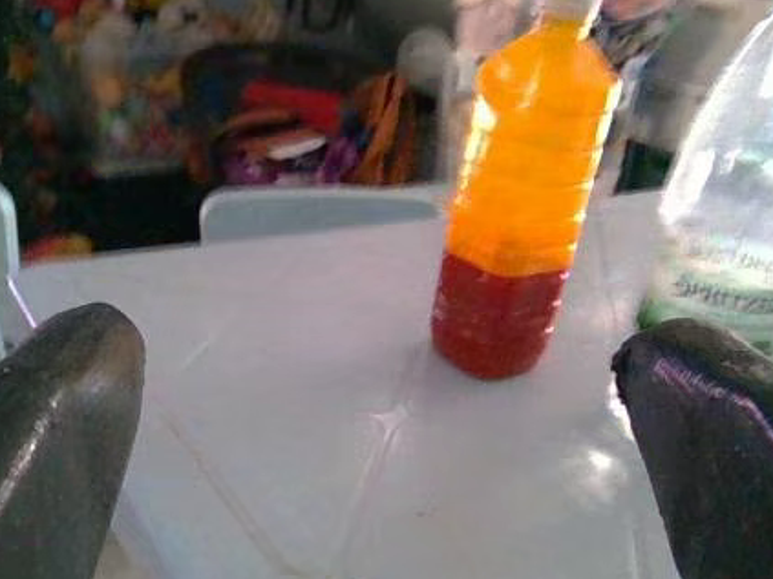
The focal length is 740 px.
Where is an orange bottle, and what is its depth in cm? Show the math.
Location: (525, 176)
Edges: (465, 158), (592, 185)
Span in the image = √((592 - 465)² + (185 - 158)²) = 130 px
True span ≈ 6.1 cm
Depth = focal length · true span / span in the image = 740 · 6.1 / 130 = 34.7 cm
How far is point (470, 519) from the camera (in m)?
0.295
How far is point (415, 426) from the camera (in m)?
0.353
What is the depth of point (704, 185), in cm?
32.4
